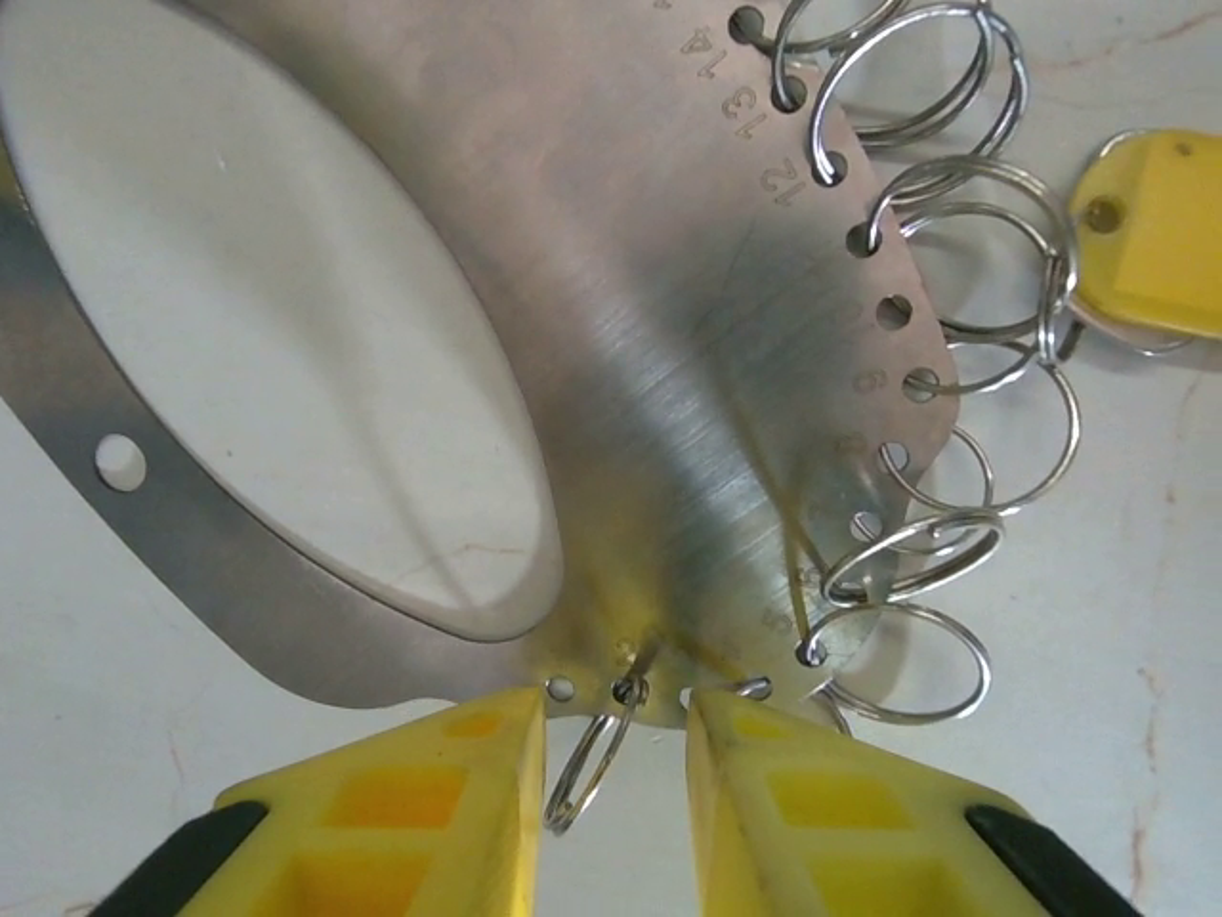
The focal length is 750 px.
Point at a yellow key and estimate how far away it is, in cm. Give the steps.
Pixel: (1148, 201)
Opposite edges: (1146, 132), (1146, 325)
Size in pixels = 325 - 132 = 193 px
Real size ≈ 2.2 cm
Depth = focal length × real size / size in pixels = 750 × 2.2 / 193 = 8.5 cm
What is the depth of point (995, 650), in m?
0.102
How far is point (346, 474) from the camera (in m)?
0.109
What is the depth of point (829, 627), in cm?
10.4
